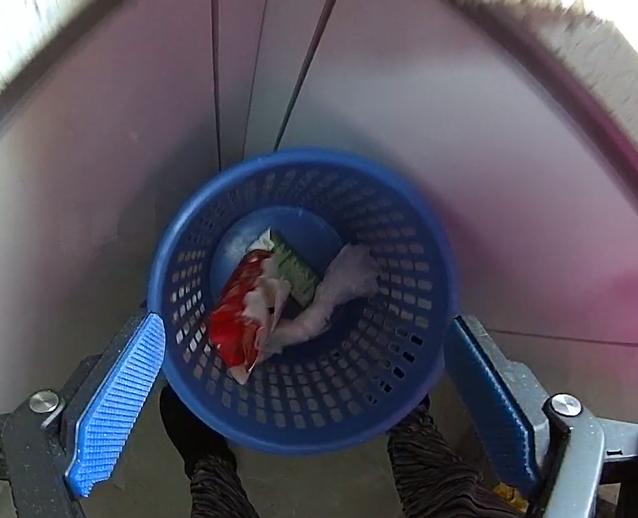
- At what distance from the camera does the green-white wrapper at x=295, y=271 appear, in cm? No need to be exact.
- Its depth is about 52 cm.
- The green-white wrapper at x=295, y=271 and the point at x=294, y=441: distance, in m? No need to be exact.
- It's about 0.23 m.
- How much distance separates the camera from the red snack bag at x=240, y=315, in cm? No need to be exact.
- Its depth is about 43 cm.
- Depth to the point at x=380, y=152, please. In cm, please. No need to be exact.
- 34 cm or so.
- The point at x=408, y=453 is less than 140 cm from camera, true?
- yep
